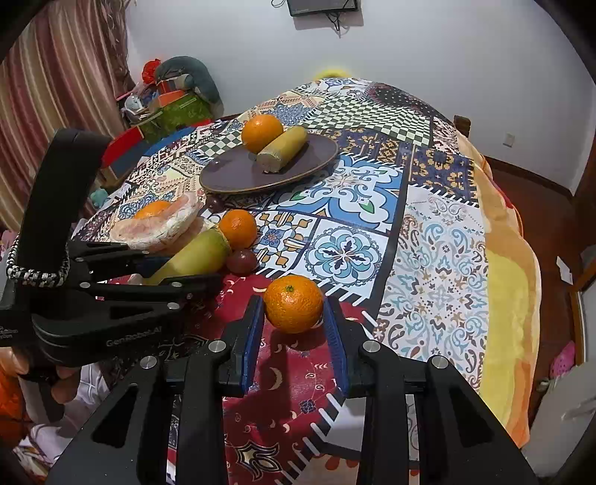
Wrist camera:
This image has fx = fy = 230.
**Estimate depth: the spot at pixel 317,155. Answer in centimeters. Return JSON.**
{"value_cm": 29.5}

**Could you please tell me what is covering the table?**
A patterned, patchwork-style tablecloth

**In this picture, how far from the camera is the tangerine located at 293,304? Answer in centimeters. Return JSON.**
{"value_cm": 11.3}

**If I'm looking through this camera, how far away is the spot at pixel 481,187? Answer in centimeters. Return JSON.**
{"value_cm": 22.5}

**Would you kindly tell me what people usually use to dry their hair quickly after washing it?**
A hair dryer

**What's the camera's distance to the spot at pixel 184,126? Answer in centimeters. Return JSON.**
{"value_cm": 108.9}

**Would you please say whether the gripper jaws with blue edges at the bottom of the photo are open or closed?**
The gripper jaws are open.

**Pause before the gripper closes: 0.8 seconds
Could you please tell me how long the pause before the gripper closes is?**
0.8 seconds

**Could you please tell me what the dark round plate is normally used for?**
It is normally used for holding or serving food.

